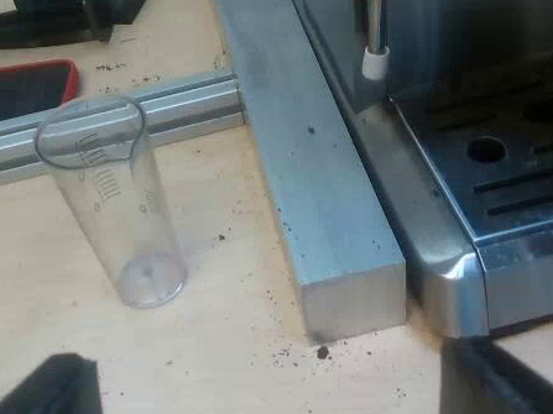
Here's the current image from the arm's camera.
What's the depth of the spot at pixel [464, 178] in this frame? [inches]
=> 14.6 inches
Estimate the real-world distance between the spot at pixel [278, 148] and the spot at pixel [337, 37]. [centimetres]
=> 8.8 centimetres
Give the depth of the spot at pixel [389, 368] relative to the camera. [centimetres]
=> 36.3 centimetres
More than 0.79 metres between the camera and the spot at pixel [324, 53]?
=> no
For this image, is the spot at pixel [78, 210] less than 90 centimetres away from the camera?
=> yes
